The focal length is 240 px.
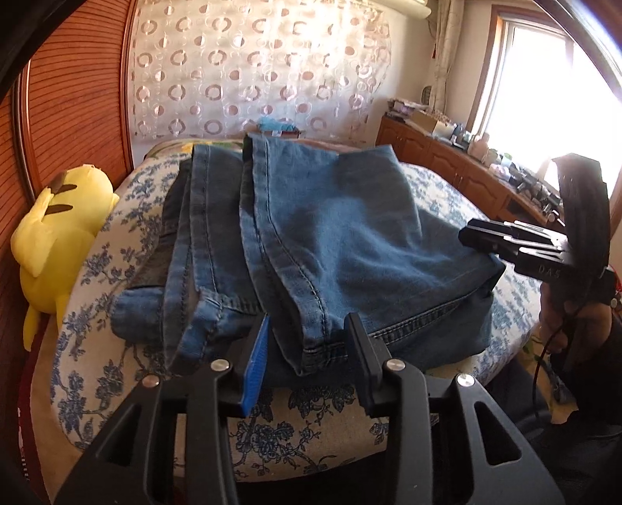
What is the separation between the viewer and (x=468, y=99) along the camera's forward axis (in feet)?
4.613

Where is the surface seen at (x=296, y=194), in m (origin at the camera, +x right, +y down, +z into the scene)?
(-0.012, -0.060, 0.219)

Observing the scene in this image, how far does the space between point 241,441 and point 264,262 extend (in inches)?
4.62

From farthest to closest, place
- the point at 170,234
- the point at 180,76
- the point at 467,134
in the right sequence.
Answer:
1. the point at 467,134
2. the point at 180,76
3. the point at 170,234

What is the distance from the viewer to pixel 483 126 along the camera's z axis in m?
1.439

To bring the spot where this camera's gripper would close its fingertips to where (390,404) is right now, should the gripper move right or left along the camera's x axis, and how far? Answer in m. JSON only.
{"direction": "right", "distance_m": 0.026}

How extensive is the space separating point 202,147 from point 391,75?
2427mm

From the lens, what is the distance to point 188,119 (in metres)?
1.585

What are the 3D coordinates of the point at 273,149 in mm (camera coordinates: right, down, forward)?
(-35, -106, 215)

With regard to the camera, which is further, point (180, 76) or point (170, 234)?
point (180, 76)

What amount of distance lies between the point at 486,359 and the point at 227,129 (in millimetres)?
2189

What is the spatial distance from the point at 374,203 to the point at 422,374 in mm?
199

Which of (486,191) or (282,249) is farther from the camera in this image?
(486,191)

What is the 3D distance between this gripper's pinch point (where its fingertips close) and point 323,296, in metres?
0.016

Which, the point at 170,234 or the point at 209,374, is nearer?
the point at 209,374

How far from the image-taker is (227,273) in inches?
6.19

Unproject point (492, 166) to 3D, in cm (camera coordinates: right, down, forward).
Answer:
(119.1, -59.6, 113.2)

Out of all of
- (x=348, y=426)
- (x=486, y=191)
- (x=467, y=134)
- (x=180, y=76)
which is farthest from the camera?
(x=467, y=134)

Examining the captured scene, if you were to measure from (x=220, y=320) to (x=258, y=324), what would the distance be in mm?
26

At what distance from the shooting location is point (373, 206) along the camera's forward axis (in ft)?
0.779

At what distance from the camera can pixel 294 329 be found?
12.8 centimetres

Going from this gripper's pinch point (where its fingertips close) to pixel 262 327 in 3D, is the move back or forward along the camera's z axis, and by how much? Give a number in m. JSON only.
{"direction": "back", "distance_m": 0.024}

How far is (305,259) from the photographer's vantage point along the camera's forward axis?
154 mm

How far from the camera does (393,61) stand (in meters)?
1.608

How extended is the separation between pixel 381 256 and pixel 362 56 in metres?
2.286

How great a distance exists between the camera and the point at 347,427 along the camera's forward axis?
12.3cm

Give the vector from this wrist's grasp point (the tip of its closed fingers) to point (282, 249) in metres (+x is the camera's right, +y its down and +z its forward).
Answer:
(-0.018, -0.040, 0.030)
